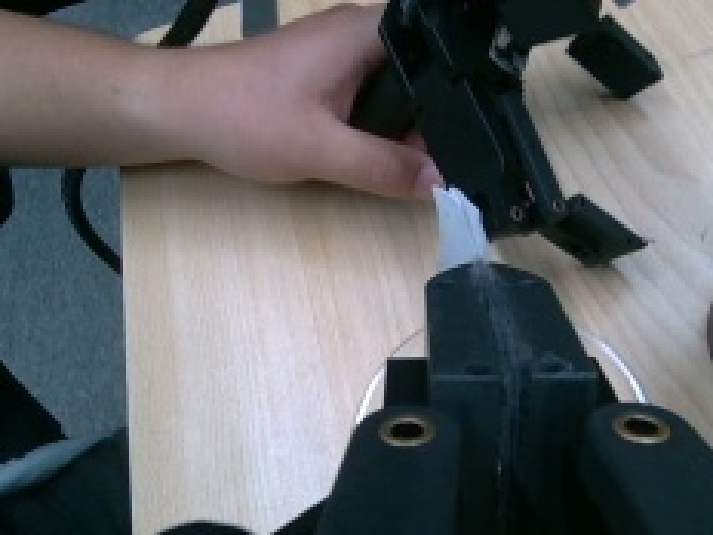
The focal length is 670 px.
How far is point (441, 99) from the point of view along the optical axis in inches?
8.87

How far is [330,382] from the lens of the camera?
26.9cm

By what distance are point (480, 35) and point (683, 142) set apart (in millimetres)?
126

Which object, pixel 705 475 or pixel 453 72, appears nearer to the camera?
pixel 705 475

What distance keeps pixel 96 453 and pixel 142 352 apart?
0.160 meters

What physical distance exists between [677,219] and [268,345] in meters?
0.180

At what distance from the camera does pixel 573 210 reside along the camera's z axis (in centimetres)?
23.4

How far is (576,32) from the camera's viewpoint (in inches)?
8.25

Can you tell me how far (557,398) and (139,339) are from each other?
0.829 feet

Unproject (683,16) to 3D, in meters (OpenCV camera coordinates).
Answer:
(0.168, -0.129, 0.326)

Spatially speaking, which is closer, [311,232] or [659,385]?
[659,385]

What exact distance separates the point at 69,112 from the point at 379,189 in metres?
0.138

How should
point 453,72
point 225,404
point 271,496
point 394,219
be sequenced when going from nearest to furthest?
1. point 453,72
2. point 271,496
3. point 225,404
4. point 394,219

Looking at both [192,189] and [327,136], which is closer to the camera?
[327,136]

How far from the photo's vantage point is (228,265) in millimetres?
311

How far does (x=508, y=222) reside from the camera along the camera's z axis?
22.2 cm

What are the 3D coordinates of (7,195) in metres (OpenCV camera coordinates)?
(-0.166, -0.035, 0.338)

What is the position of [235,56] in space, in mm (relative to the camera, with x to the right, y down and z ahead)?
(-49, -87, 281)

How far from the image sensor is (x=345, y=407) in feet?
0.861

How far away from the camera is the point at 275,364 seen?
0.280m

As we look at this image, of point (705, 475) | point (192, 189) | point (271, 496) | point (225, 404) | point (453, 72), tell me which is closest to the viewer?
point (705, 475)

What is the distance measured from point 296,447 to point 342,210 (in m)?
0.111

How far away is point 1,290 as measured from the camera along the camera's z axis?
1.214 metres
